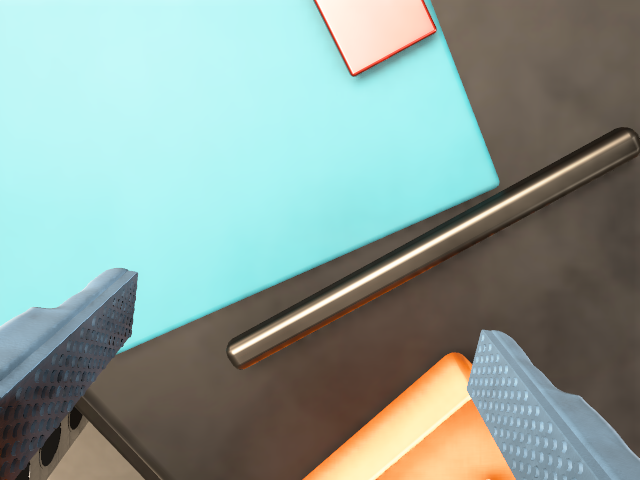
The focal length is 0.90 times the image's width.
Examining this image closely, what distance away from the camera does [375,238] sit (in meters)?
0.33

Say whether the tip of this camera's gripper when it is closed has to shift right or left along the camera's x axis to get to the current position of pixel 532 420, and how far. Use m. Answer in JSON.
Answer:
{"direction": "right", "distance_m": 0.061}

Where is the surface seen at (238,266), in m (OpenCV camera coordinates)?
(-0.047, 0.015, 0.333)

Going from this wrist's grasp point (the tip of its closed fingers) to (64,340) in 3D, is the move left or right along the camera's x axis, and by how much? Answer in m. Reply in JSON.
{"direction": "left", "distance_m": 0.057}

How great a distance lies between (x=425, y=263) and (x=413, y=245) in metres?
0.01

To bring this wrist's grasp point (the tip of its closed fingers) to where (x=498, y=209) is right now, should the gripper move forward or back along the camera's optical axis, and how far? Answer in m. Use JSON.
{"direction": "forward", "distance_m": 0.112}

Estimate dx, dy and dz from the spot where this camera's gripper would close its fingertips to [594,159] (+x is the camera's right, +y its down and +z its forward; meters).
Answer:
(0.152, -0.076, 0.107)

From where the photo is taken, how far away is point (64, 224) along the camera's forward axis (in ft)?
1.07

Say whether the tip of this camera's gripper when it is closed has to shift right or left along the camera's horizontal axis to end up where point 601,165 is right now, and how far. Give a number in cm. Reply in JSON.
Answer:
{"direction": "right", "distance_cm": 15.7}

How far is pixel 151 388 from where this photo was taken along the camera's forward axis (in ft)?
1.17

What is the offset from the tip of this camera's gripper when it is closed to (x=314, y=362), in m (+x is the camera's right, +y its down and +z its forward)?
(0.001, 0.042, 0.149)

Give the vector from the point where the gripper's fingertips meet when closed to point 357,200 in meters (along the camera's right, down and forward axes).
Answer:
(0.026, -0.055, 0.120)

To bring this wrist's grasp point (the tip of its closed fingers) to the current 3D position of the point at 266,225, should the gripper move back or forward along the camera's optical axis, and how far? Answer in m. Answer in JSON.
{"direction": "forward", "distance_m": 0.122}

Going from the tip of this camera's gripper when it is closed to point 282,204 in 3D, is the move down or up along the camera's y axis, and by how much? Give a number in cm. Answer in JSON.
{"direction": "up", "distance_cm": 5.2}

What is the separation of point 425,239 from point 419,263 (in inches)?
0.54

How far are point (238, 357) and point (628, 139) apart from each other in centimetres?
24.5

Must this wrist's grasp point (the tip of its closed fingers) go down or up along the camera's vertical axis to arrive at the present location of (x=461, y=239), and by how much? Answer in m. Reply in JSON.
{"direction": "up", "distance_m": 0.033}

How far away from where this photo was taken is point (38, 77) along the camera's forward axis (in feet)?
1.01

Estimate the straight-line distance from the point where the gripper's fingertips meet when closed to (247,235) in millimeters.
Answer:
133

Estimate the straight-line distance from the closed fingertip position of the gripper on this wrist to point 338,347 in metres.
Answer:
0.15
